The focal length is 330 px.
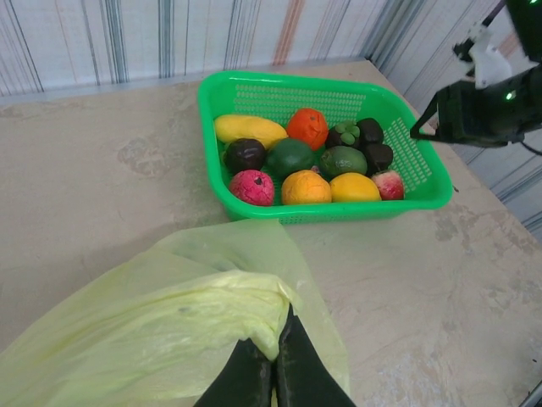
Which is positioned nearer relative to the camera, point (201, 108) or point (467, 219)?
point (201, 108)

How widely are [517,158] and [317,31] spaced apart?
50.6cm

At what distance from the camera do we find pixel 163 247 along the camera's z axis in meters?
0.403

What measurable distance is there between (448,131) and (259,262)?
0.276 meters

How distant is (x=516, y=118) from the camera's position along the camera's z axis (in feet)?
1.113

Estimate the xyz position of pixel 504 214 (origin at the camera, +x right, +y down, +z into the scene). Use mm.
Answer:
(472, 25, 651)

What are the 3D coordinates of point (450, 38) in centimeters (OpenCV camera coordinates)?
(40.5, -35.9, 72.1)

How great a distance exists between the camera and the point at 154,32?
56.5 centimetres

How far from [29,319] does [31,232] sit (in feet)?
0.350

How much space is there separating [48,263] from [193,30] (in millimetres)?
454

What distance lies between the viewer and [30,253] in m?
0.388

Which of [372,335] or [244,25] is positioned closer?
[372,335]

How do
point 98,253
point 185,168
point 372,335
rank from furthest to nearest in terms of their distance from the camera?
point 185,168, point 372,335, point 98,253

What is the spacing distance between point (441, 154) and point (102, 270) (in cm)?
67.7

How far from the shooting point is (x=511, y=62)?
64.3 cm

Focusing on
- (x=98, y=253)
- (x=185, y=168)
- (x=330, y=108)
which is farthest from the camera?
(x=330, y=108)

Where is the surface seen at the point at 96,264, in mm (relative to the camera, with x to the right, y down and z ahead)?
(-210, 77, 402)

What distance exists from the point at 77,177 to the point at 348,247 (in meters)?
0.408

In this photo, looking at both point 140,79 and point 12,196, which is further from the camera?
point 140,79

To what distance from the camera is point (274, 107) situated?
0.567 m

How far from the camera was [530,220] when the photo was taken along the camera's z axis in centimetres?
68.8

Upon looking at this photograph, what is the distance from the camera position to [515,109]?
334mm

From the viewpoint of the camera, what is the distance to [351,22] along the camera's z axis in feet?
2.537
